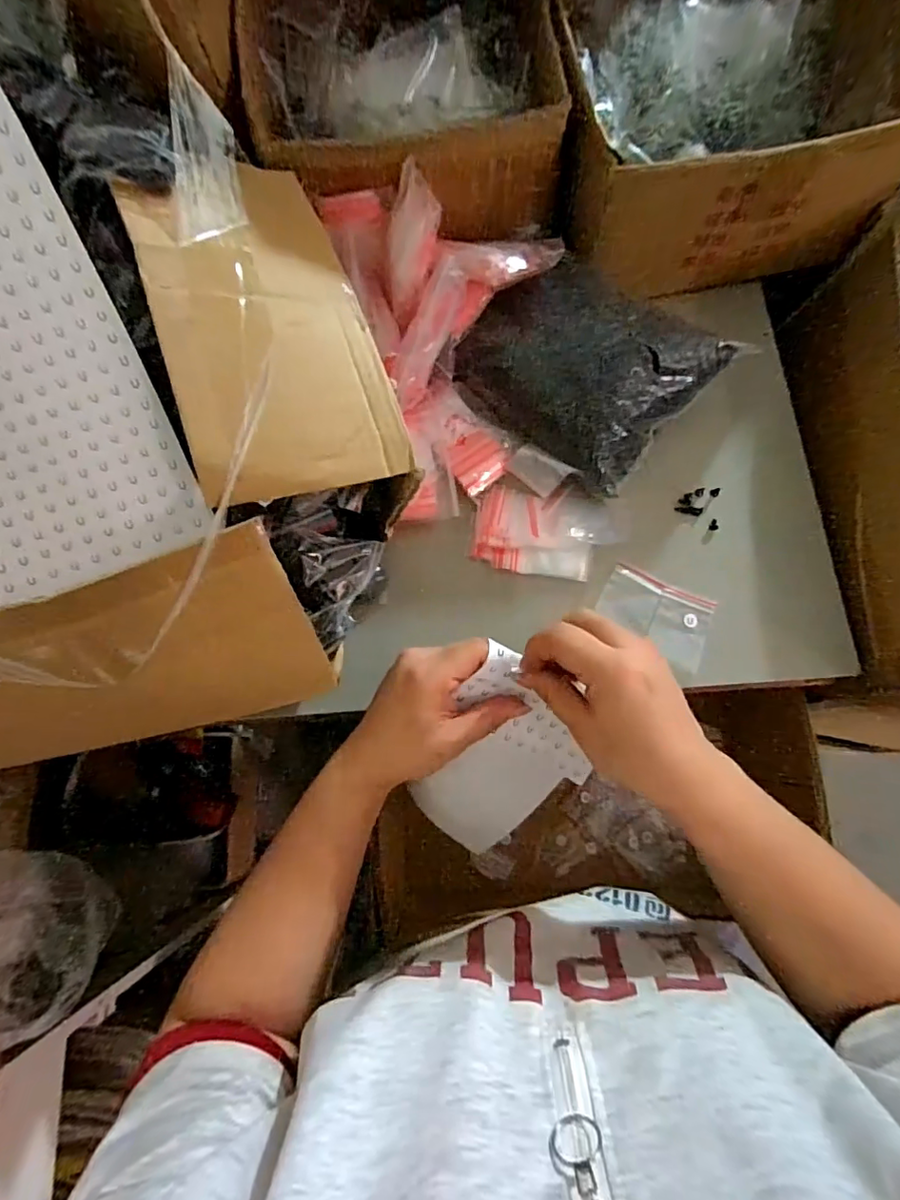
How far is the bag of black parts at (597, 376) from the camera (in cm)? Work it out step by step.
Edge pixels: (497, 292), (677, 416)
Actual size ≈ 16.6 cm
Apparent size = sqrt((677 - 497)^2 + (416 - 292)^2) = 219 px
Focal length ≈ 530 px
Depth = focal length * actual size / apparent size = 530 * 16.6 / 219 = 40.2 cm
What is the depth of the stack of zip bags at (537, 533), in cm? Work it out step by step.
Edge pixels: (474, 519), (620, 537)
Actual size ≈ 11.4 cm
Apparent size = sqrt((620 - 474)^2 + (537 - 519)^2) = 147 px
Depth = focal length * actual size / apparent size = 530 * 11.4 / 147 = 41.1 cm
